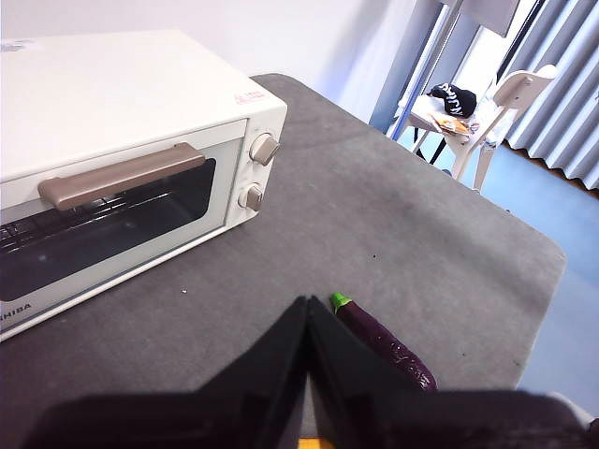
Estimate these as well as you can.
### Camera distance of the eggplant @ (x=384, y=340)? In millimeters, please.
Around 493 mm.

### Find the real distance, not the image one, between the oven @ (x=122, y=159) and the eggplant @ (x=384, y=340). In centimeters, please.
My estimate is 33.7 cm.

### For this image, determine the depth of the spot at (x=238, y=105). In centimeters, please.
The camera is 45.7 cm from the spot at (x=238, y=105).

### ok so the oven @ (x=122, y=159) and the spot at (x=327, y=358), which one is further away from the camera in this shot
The oven @ (x=122, y=159) lies farther out.

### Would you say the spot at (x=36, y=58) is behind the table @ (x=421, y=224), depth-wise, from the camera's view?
No.

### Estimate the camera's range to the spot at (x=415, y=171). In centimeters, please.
I'd say 90.3 cm.

